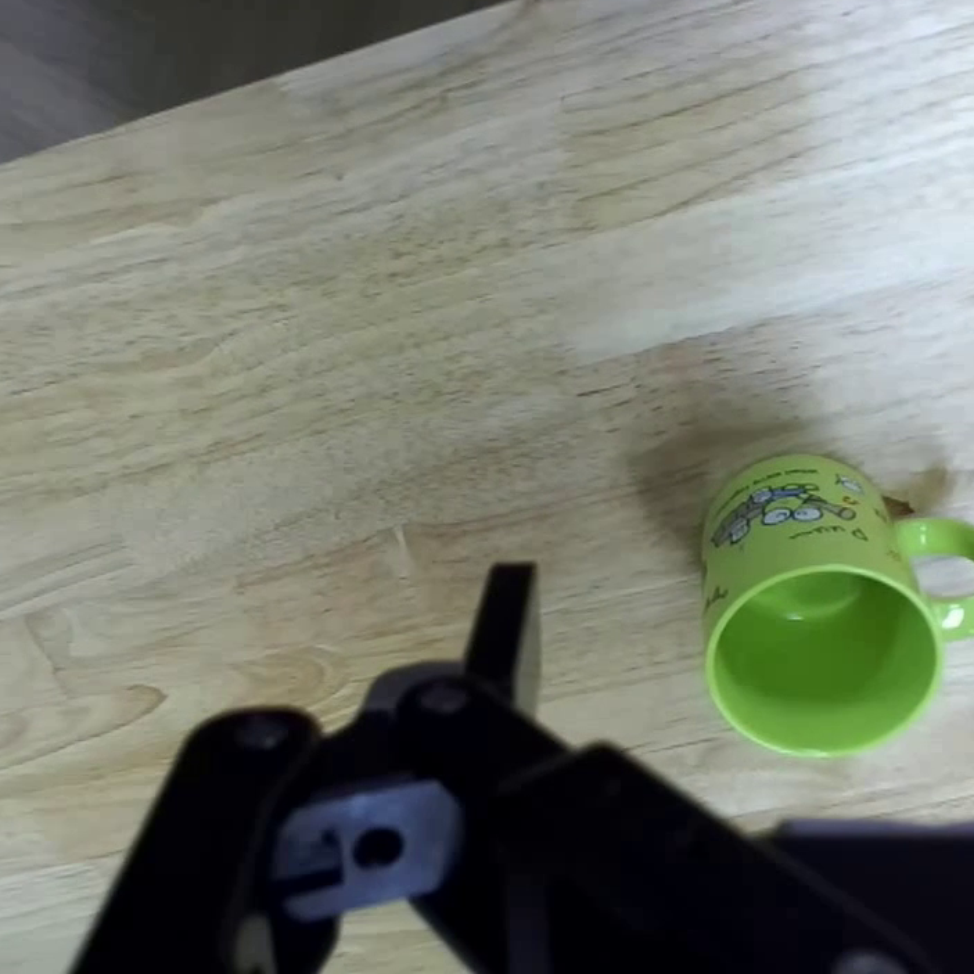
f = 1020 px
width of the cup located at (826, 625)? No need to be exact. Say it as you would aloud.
ninety-seven millimetres
